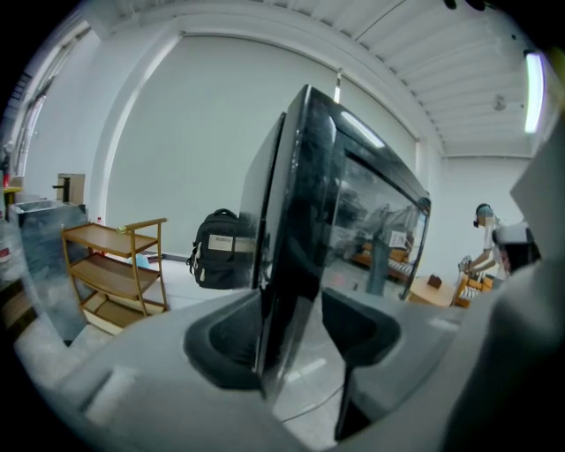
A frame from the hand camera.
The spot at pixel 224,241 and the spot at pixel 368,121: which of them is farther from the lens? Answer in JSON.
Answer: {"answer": "spot at pixel 368,121"}
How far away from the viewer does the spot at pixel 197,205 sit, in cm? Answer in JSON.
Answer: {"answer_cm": 81.6}
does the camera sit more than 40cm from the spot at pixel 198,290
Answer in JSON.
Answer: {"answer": true}
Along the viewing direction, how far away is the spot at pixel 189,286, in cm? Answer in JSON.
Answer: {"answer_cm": 67.7}
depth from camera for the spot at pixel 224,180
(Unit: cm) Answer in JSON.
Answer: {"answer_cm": 84.9}
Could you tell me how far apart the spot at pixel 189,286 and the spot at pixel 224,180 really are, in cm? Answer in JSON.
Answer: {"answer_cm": 73.4}
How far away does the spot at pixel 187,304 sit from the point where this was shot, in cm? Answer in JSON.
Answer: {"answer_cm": 67.6}
